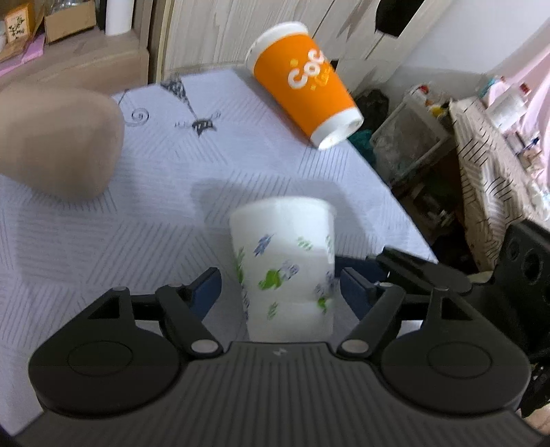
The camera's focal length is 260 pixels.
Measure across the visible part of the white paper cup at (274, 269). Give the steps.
True size ≈ 5.7 cm
Edge pixels: (237, 269), (333, 269)
Size in pixels = 333 - 237 = 96 px
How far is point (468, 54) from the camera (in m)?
0.74
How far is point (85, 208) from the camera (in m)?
0.15
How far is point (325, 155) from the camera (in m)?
0.27
